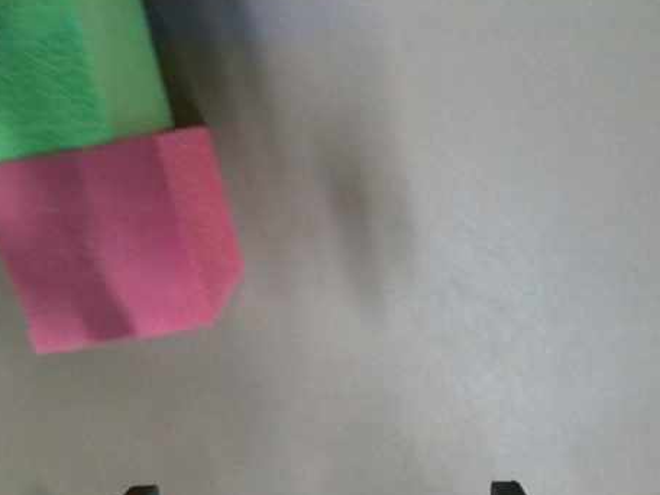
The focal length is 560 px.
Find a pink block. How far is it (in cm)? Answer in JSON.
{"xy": [115, 239], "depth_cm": 16.3}
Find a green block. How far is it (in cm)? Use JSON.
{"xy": [28, 58], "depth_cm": 14.5}
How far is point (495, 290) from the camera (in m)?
0.235
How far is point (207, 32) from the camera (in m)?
0.202
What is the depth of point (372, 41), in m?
0.204
